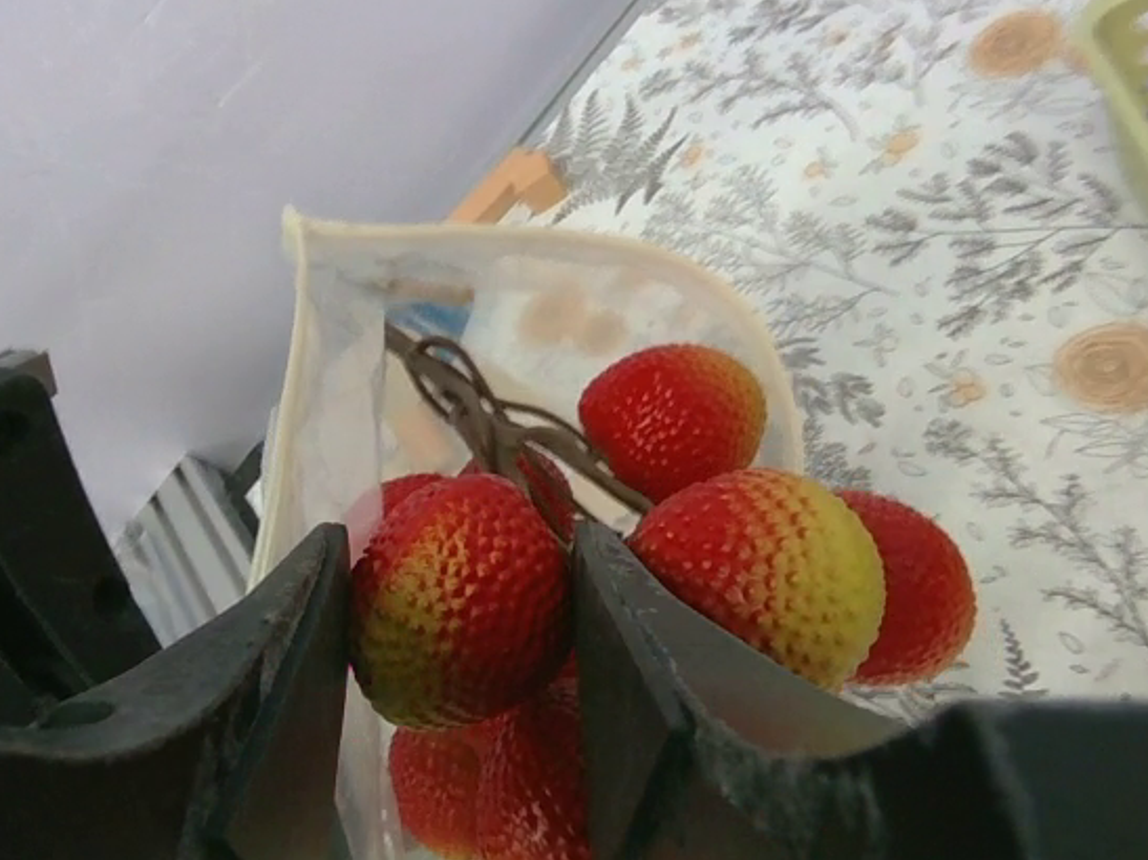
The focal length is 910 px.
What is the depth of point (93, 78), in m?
0.54
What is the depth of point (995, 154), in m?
0.41
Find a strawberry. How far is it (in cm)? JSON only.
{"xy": [670, 414], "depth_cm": 18.6}
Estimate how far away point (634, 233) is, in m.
0.53
